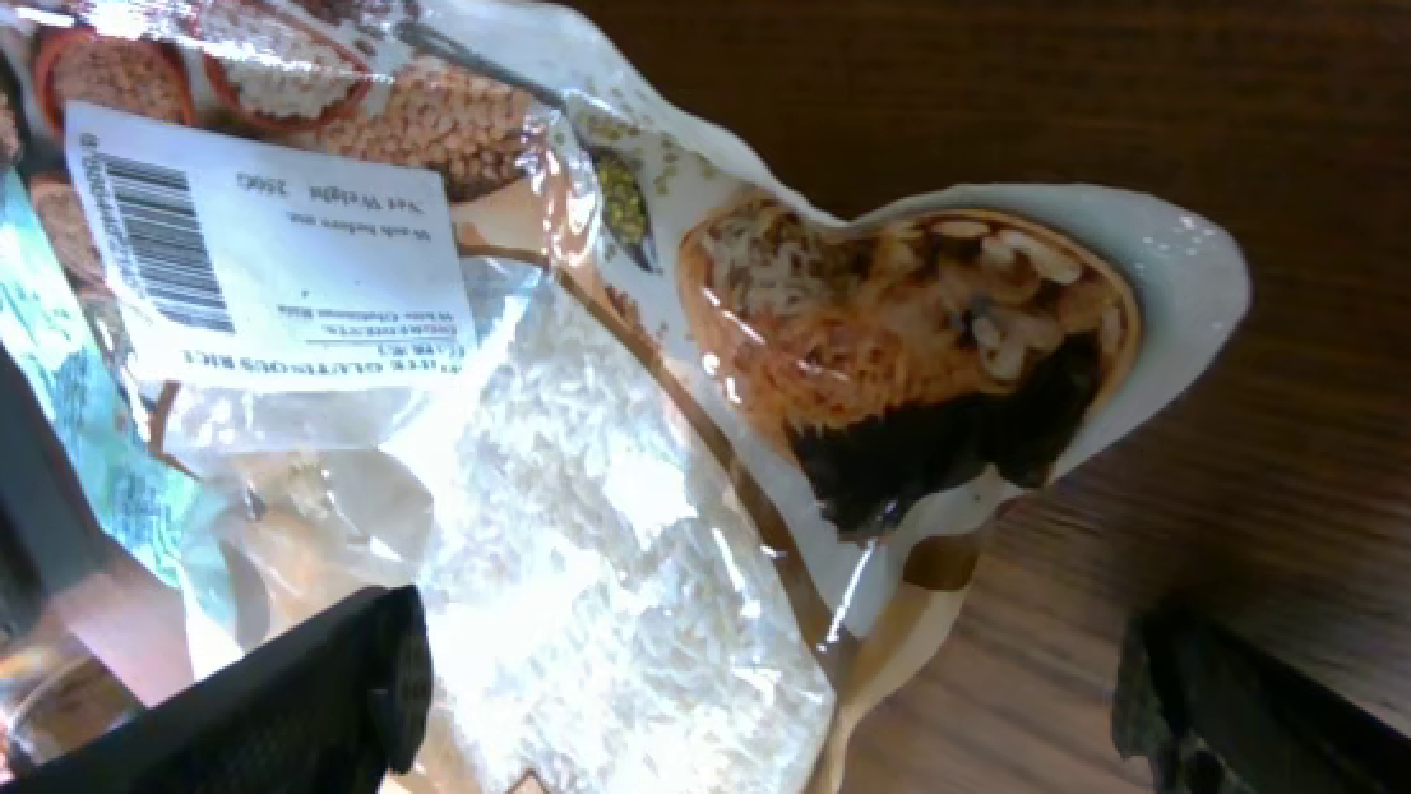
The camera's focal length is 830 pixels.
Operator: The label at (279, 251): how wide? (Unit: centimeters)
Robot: 4.8 centimeters
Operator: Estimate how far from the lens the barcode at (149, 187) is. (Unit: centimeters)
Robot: 10.0 centimeters
